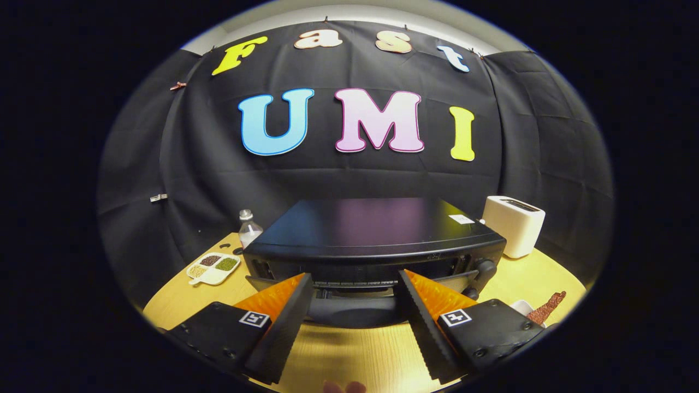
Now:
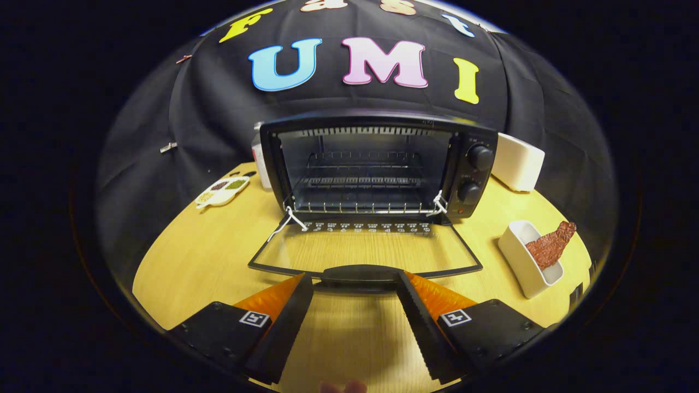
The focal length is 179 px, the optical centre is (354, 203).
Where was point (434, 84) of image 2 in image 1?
[430, 146]
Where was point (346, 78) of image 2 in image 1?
[339, 145]
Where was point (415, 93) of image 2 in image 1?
[411, 158]
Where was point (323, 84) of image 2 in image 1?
[315, 150]
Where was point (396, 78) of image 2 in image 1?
[391, 143]
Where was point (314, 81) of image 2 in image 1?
[305, 146]
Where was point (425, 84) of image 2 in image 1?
[421, 147]
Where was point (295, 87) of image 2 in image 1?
[285, 153]
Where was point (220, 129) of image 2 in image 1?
[210, 190]
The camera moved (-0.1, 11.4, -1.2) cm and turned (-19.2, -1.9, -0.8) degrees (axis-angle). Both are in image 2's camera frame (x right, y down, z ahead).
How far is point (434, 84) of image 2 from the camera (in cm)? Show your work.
In image 1: (430, 146)
Lens distortion: too large to triangulate
Depth by eye ≈ 54.0 cm
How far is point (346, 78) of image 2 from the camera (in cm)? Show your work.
In image 1: (339, 145)
Lens distortion: too large to triangulate
Depth by eye ≈ 53.0 cm
